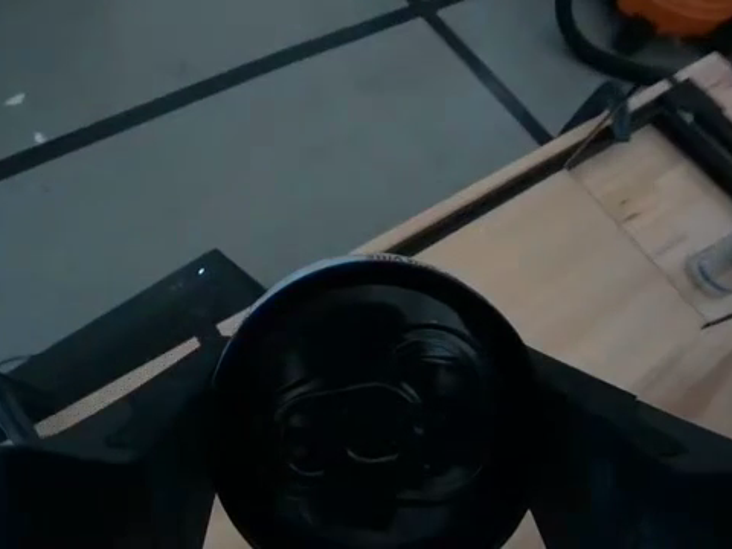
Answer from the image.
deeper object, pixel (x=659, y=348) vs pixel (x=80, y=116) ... pixel (x=80, y=116)
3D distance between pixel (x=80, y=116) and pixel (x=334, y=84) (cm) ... 82.8
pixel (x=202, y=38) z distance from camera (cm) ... 167.4
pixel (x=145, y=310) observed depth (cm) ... 76.6
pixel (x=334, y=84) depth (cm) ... 170.2
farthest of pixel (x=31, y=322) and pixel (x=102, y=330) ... pixel (x=31, y=322)
